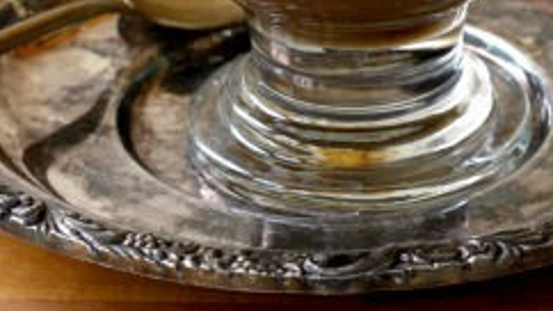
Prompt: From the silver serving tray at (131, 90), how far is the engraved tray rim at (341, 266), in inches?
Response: approx. 4.1 inches

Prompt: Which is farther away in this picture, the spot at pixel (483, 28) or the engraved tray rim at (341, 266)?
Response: the spot at pixel (483, 28)

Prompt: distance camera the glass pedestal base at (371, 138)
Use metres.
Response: approx. 0.625 metres

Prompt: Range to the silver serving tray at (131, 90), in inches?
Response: approx. 25.9 inches

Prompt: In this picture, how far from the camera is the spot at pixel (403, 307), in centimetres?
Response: approx. 58.7 centimetres

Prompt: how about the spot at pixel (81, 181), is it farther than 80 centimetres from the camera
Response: nope

